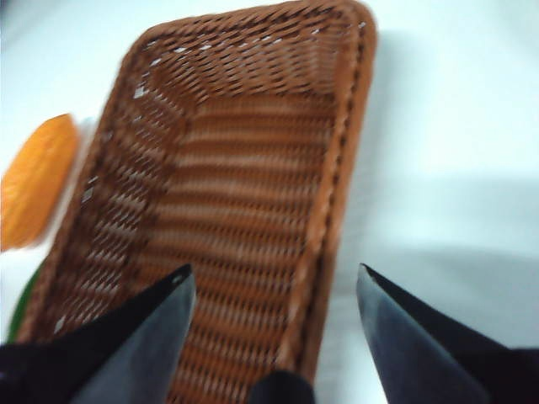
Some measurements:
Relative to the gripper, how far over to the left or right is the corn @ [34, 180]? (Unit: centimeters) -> About 21 centimeters left.
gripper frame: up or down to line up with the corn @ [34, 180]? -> It's down in the gripper's frame.
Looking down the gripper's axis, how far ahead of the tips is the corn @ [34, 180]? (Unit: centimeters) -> Roughly 21 centimeters ahead of the tips.
